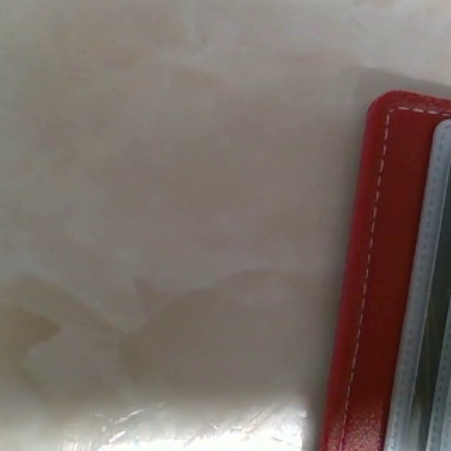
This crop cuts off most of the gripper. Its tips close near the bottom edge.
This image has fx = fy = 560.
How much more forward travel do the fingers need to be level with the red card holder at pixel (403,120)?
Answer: 3.6cm.
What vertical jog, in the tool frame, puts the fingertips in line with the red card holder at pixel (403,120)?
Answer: Up by 4.4cm.
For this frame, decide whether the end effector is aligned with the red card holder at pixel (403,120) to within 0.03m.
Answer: No.
